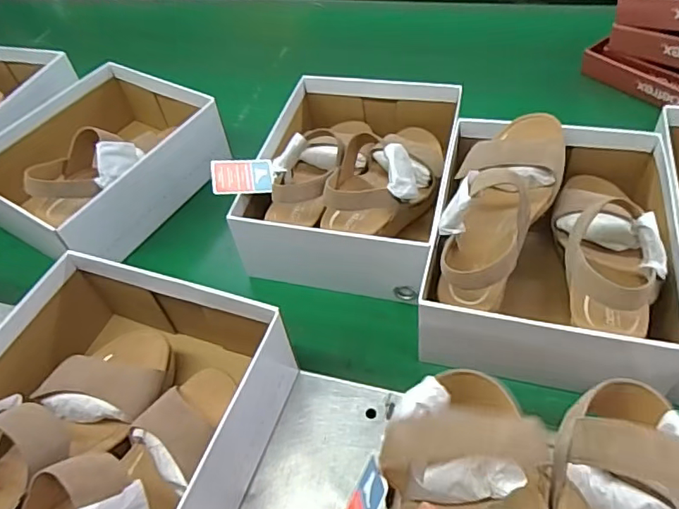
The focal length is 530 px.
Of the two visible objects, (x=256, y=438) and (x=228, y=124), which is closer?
(x=256, y=438)

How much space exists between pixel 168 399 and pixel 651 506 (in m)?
0.362

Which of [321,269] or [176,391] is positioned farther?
[321,269]

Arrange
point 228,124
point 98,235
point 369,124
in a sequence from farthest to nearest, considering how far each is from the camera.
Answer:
point 228,124, point 369,124, point 98,235

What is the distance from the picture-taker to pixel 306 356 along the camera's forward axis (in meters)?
0.555

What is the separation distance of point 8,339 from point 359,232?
33.8 centimetres

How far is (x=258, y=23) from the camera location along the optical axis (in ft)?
3.239

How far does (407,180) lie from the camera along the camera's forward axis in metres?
0.555

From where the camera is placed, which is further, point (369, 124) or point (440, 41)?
point (440, 41)

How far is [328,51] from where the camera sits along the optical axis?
99.2cm

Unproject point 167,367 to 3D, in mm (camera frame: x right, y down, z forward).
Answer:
(-163, 106, 505)

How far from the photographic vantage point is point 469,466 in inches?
14.46

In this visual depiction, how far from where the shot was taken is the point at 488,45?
3.319 ft

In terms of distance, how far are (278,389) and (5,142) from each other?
0.529m

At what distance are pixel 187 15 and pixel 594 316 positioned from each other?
0.971 meters

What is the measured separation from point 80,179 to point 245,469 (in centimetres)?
40.6

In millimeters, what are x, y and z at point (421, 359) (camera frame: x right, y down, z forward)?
(80, 102, 524)

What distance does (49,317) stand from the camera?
0.508 meters

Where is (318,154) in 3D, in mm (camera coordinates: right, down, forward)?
(-27, -128, 663)

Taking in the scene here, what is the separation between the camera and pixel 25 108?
0.733 meters

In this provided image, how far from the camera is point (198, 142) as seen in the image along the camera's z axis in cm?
68.5

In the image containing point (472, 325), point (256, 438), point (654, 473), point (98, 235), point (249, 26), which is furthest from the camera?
point (249, 26)

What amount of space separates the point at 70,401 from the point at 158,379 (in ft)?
0.242
